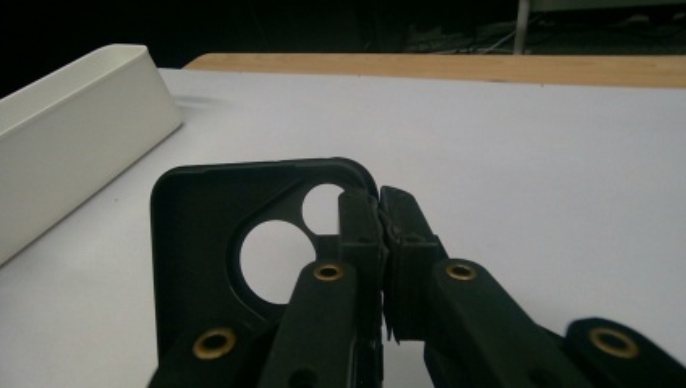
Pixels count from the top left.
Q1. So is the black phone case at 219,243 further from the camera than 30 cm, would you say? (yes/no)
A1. no

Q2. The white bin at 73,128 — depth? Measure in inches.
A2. 13.1 in

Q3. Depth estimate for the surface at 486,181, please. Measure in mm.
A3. 267 mm

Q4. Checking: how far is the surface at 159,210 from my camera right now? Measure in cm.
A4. 11.7 cm

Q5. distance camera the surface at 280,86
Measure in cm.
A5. 45.7 cm

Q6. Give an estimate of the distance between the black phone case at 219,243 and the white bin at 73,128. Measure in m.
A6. 0.309 m

